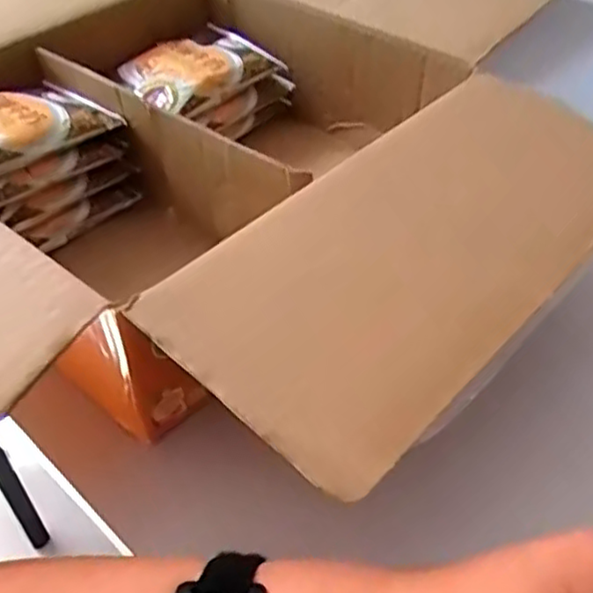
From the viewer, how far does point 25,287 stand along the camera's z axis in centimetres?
32.8

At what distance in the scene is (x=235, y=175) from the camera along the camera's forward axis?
43.8 centimetres

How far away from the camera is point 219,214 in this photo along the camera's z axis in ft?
1.512

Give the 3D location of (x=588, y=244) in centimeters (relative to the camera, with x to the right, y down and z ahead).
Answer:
(15.1, -2.7, 36.7)

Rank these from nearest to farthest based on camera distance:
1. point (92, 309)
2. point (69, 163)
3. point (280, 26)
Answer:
point (92, 309) < point (69, 163) < point (280, 26)

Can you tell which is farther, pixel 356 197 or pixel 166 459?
pixel 166 459

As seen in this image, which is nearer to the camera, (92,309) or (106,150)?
(92,309)

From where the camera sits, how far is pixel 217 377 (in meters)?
0.292

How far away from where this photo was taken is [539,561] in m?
0.255

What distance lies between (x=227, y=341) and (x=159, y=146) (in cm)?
22.1

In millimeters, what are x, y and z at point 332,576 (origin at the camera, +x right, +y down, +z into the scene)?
(14, 110, 274)

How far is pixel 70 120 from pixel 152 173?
3.00 inches

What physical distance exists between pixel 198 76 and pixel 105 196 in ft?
0.374

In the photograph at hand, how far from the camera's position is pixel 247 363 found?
296mm

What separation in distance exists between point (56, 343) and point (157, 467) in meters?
0.116

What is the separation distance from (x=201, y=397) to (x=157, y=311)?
0.096 metres

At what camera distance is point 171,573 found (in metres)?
0.285

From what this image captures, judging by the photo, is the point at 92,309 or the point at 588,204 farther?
the point at 588,204

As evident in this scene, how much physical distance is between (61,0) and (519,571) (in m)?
0.561

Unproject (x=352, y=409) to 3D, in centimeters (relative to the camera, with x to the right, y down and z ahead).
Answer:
(2.3, 4.6, 28.4)

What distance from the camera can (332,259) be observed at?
0.323m

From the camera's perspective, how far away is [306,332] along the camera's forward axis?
1.000 ft

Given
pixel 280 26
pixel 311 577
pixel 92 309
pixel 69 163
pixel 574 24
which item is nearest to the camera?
pixel 311 577
